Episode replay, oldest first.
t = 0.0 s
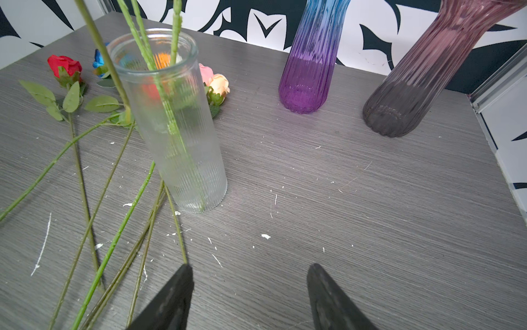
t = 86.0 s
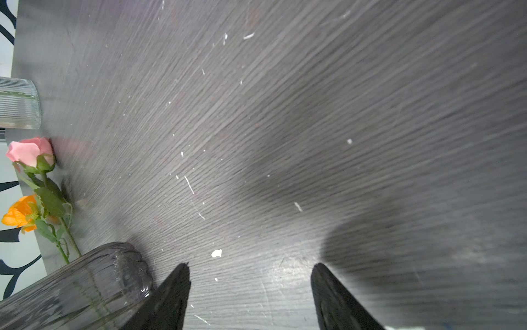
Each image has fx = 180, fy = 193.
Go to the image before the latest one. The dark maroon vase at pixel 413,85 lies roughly 38.5 centimeters from the fingertips.
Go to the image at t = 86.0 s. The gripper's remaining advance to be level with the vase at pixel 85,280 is 5.3 centimeters.
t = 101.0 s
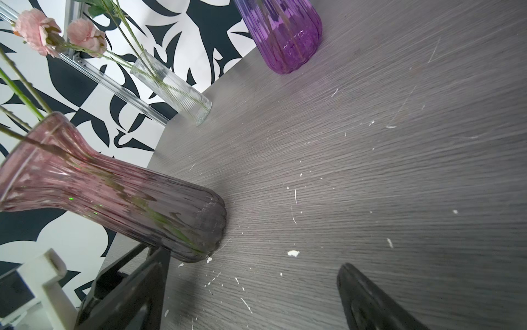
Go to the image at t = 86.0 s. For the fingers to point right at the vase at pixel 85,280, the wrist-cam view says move down.
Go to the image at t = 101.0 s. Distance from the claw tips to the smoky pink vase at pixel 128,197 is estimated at 17.5 centimeters.
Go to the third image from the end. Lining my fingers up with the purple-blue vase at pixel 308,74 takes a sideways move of 10.8 centimeters to the right.
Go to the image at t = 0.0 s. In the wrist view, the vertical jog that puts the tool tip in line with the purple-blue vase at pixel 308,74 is 7.8 centimeters up.
